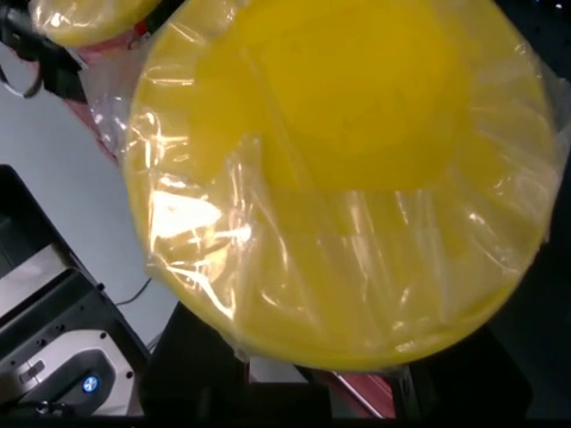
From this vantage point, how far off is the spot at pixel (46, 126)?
174 cm
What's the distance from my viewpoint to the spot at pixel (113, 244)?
144 cm
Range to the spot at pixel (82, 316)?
47 cm
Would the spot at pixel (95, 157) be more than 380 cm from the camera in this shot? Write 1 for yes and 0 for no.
0
